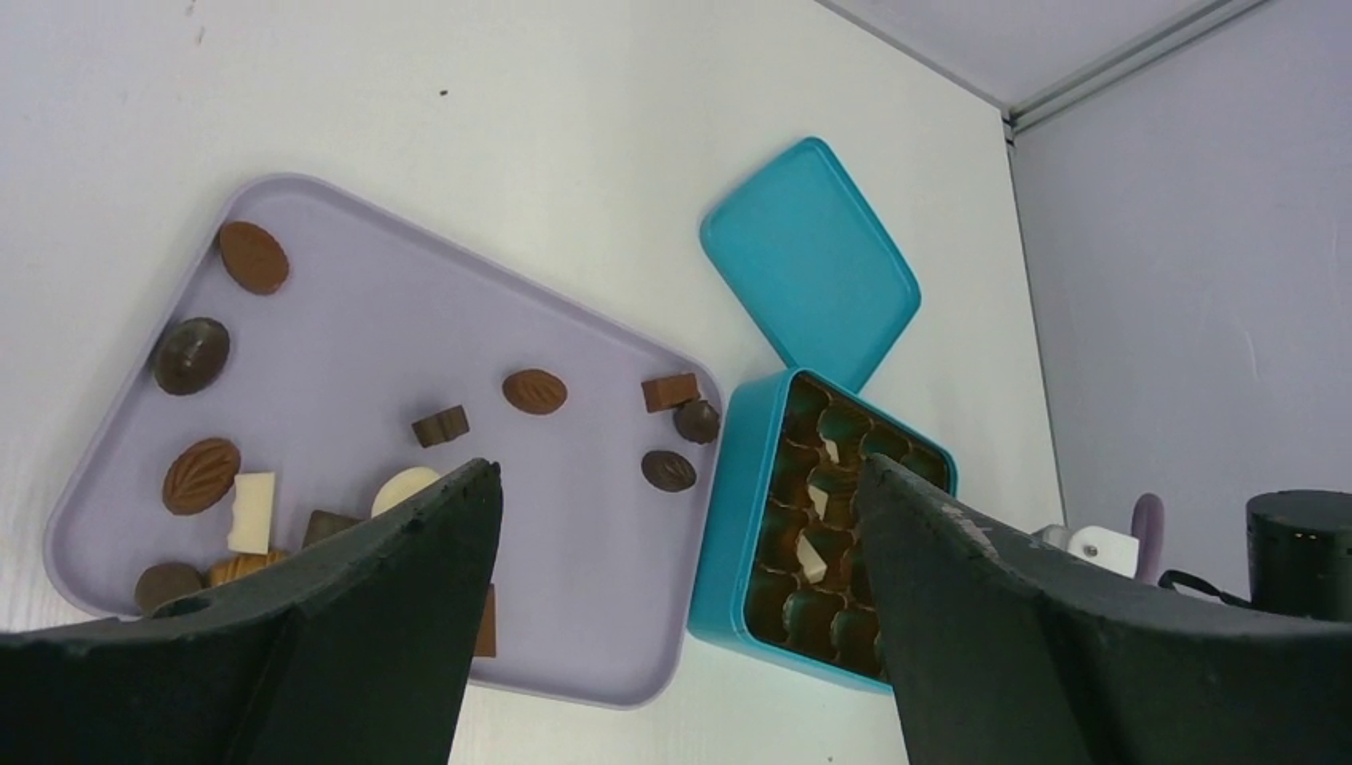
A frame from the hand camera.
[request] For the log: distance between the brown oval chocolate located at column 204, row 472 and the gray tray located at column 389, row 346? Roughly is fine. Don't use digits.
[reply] Four inches.
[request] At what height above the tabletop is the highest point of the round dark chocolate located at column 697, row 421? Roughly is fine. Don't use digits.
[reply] One inch.
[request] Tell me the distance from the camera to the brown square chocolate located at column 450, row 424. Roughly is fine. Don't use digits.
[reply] Fourteen inches.
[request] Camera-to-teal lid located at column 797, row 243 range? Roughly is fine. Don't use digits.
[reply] Twenty-two inches.
